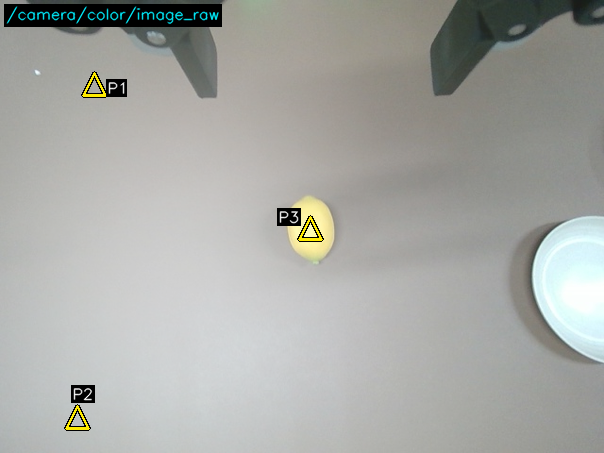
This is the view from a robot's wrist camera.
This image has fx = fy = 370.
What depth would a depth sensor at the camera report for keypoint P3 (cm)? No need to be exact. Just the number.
47
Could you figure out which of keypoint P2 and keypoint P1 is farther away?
keypoint P1
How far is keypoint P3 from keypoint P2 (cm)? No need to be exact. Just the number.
39
